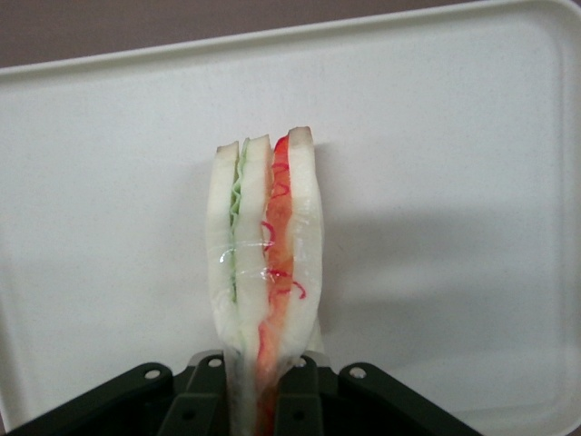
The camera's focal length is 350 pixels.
Input: From the camera's point of view, is the sandwich at (266, 245) or the tray at (436, 137) farther away? Return JSON.
Output: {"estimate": "tray"}
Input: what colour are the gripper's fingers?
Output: black
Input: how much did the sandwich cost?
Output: i can't tell the price from the photo.
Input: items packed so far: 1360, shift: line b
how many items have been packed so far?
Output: 1360 items
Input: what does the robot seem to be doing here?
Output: picking up or placing a wrapped sandwich
